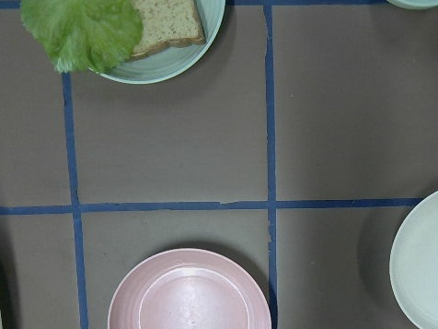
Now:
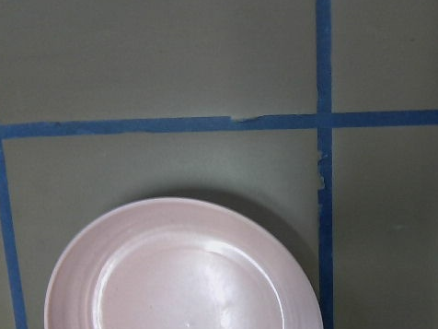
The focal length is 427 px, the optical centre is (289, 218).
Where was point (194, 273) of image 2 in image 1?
[196, 291]
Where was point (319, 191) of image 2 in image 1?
[269, 243]
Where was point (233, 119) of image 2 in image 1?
[221, 203]
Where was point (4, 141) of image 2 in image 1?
[82, 214]
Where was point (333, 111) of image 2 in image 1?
[276, 199]
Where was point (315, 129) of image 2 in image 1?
[266, 209]
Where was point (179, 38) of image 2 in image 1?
[191, 160]
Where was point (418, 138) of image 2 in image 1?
[321, 215]
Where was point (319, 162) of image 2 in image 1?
[269, 227]
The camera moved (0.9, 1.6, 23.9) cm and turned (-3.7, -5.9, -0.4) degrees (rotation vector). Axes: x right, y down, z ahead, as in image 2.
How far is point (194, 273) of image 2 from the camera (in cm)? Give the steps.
Match in image 1: (196, 291)
Lens distortion: small
Corrected for the turn = (196, 291) rotated by (3.7, 5.9, 0.4) degrees = (241, 261)
Shift in x = 241 - 194 = 47 px
Pixels from centre = 241 - 289 = -48 px
Depth = (focal length * move right - pixels from centre * move ahead) / shift = (427 * 0.9 - (-48) * 23.9) / 47 = (384.3 - (-1147.2)) / 47 = 1531.5 / 47 = 32.6 cm
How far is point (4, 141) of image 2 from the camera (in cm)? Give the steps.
Match in image 1: (82, 214)
Lens distortion: small
Corrected for the turn = (82, 214) rotated by (3.7, 5.9, 0.4) degrees = (134, 186)
Shift in x = 134 - 4 = 130 px
Pixels from centre = 134 - 289 = -155 px
Depth = (focal length * move right - pixels from centre * move ahead) / shift = (427 * 0.9 - (-155) * 23.9) / 130 = (384.3 - (-3704.5)) / 130 = 4088.8 / 130 = 31.5 cm
